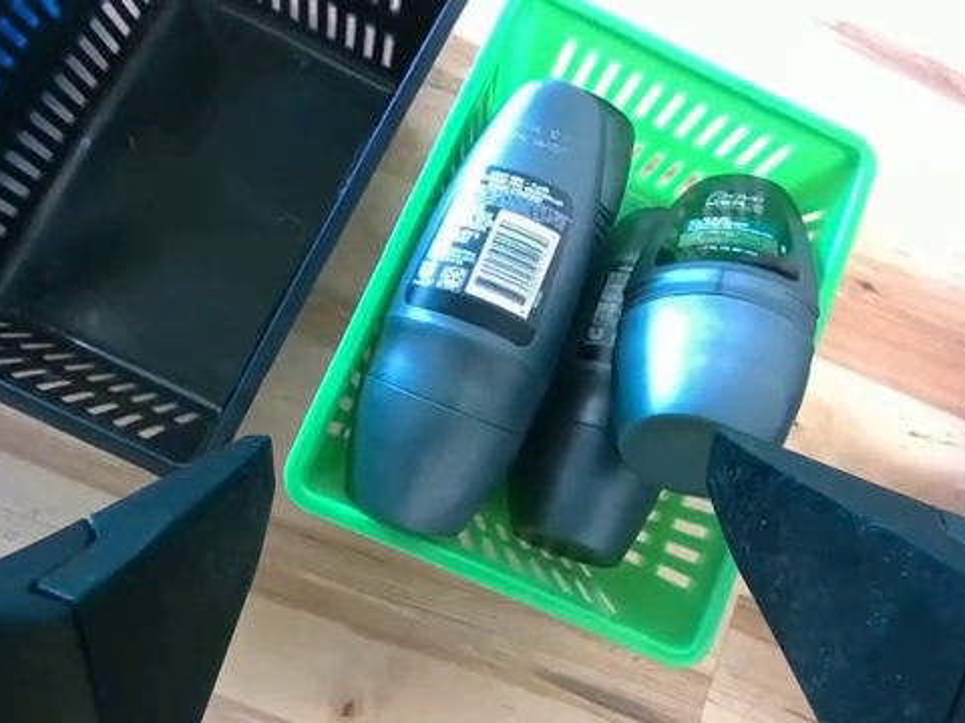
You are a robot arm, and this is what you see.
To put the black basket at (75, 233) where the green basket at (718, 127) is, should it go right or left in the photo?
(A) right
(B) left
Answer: (A)
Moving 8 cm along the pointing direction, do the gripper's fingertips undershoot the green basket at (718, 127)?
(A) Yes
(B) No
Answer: (A)
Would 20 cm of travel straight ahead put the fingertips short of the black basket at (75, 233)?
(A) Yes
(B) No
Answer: (B)
